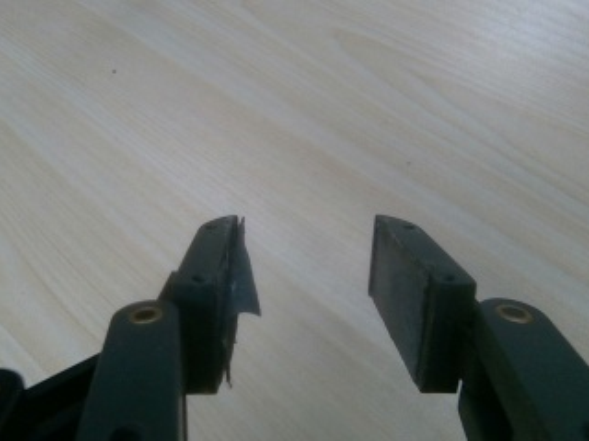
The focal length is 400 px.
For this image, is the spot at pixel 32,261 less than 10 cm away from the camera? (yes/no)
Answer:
no
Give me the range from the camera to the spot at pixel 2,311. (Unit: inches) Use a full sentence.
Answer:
In this image, the depth of the spot at pixel 2,311 is roughly 6.2 in.
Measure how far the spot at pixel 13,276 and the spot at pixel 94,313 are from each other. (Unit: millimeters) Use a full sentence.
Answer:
The segment joining the spot at pixel 13,276 and the spot at pixel 94,313 has a length of 43 mm.
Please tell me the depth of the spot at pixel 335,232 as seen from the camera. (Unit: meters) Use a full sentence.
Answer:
From the lens, the spot at pixel 335,232 is about 0.166 m away.
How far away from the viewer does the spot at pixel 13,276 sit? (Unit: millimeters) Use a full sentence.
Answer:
In this image, the depth of the spot at pixel 13,276 is roughly 164 mm.
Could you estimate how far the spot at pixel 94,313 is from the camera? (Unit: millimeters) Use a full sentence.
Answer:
The range from the camera to the spot at pixel 94,313 is 156 mm.
